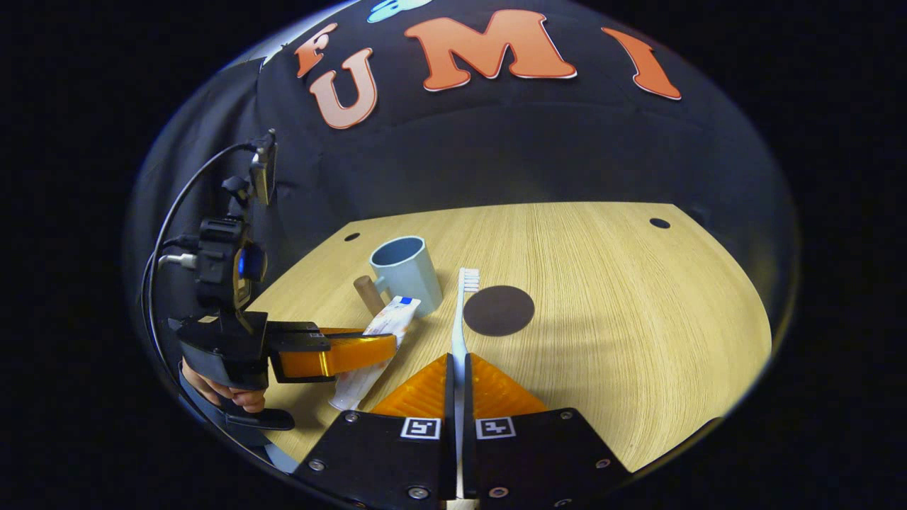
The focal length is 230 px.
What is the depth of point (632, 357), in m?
0.161
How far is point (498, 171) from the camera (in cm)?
54.3
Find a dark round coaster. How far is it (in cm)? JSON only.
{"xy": [499, 310], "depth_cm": 28.3}
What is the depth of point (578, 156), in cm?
42.9
